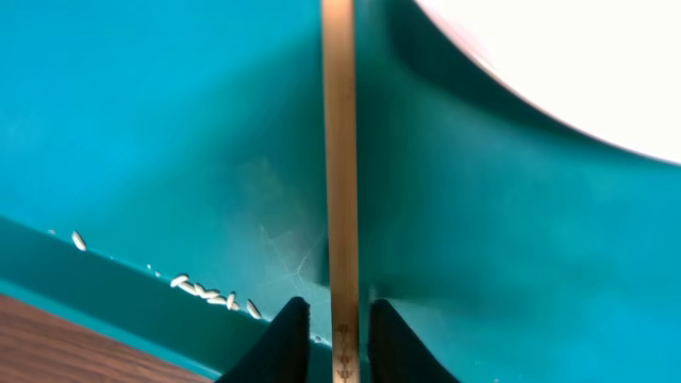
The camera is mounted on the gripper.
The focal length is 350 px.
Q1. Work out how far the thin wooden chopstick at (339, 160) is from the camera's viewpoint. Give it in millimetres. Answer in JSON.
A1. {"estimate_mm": 90}

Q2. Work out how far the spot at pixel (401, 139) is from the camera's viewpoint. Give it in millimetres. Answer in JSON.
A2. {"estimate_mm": 96}

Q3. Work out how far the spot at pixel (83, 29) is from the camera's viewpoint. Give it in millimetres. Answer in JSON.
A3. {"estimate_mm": 102}

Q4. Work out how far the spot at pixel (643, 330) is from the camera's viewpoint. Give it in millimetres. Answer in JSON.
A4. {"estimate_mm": 99}

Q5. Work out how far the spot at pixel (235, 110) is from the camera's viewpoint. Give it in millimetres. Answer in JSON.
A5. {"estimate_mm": 101}

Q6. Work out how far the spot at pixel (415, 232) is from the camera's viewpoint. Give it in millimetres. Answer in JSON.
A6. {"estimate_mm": 102}

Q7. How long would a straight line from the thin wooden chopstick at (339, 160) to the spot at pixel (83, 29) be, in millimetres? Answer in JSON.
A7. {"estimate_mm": 87}

